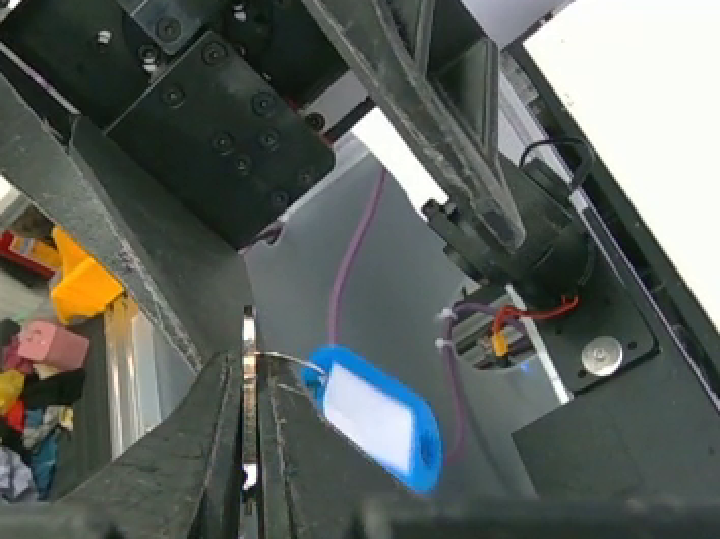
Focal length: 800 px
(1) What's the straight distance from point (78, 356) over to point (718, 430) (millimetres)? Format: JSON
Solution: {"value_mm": 2291}
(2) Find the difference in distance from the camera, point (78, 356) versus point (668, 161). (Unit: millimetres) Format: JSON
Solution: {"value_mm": 1878}
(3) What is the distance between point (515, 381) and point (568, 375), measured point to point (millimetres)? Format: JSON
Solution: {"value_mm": 45}
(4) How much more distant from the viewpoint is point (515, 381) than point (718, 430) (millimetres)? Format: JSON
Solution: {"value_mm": 100}
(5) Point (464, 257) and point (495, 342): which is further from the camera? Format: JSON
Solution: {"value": "point (495, 342)"}
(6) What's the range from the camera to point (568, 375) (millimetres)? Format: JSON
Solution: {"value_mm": 604}
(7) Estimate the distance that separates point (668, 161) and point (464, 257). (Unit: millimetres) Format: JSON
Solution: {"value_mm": 196}
